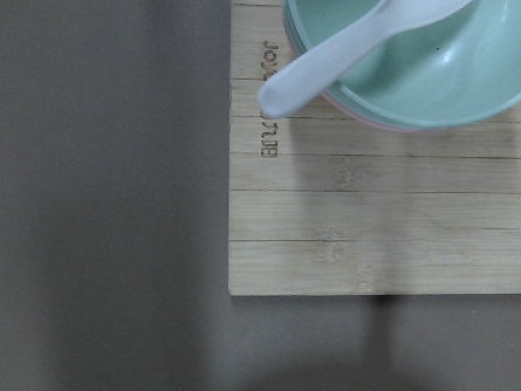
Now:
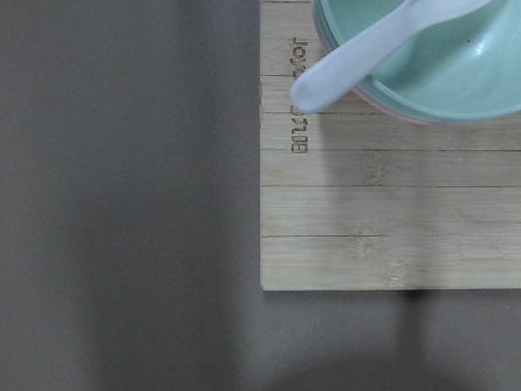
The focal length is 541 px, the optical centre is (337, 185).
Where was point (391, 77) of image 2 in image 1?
[359, 84]
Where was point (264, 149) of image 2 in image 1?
[233, 152]
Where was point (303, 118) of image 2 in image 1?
[273, 122]
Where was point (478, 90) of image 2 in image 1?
[446, 97]
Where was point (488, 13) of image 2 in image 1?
[457, 21]
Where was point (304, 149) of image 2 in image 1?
[274, 153]
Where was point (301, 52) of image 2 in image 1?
[272, 55]
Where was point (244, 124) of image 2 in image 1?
[213, 127]
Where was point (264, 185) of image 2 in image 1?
[233, 189]
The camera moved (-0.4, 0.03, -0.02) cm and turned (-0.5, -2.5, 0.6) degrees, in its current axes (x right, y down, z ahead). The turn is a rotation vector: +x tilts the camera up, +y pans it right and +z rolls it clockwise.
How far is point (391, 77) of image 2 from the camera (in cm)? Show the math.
Same point in image 1: (359, 84)
Lens distortion: small
Without the rotation = (359, 84) rotated by (0.5, 2.5, -0.6) degrees = (382, 78)
Parallax in x = 382 - 391 = -9 px, too small to triangulate
Depth by eye: about 26.1 cm
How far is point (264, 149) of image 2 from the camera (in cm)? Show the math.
Same point in image 1: (233, 152)
Lens distortion: small
Without the rotation = (233, 152) rotated by (0.5, 2.5, -0.6) degrees = (257, 148)
Parallax in x = 257 - 264 = -7 px, too small to triangulate
Depth by eye: about 32.8 cm
